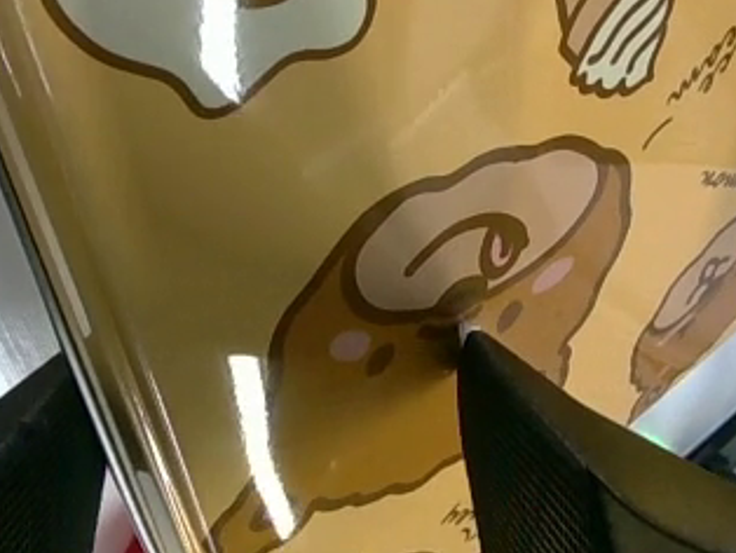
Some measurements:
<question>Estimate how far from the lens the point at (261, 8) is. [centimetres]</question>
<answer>8.8 centimetres</answer>
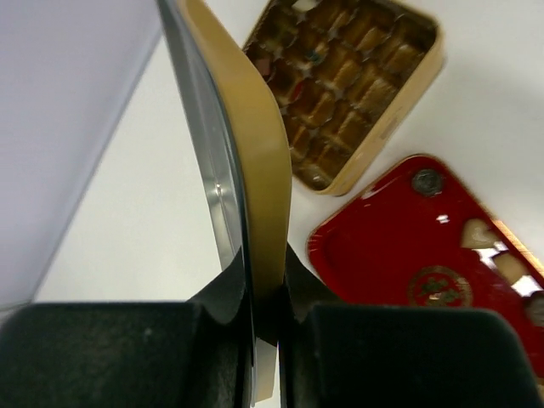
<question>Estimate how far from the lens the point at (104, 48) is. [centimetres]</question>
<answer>49.3 centimetres</answer>
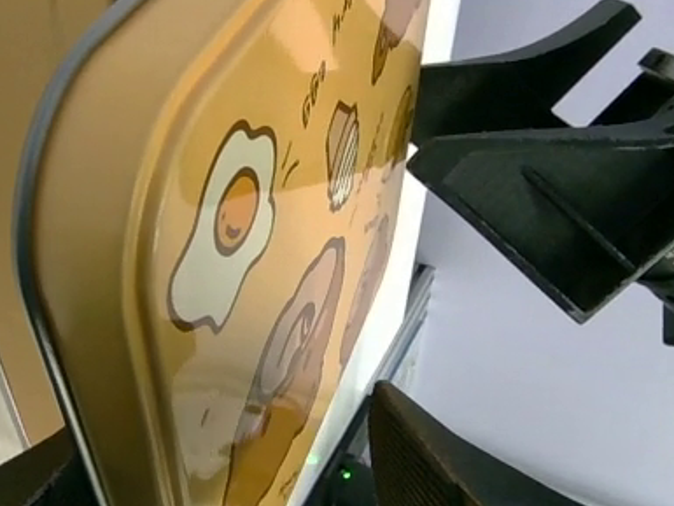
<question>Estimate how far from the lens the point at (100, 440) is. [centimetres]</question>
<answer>7.6 centimetres</answer>
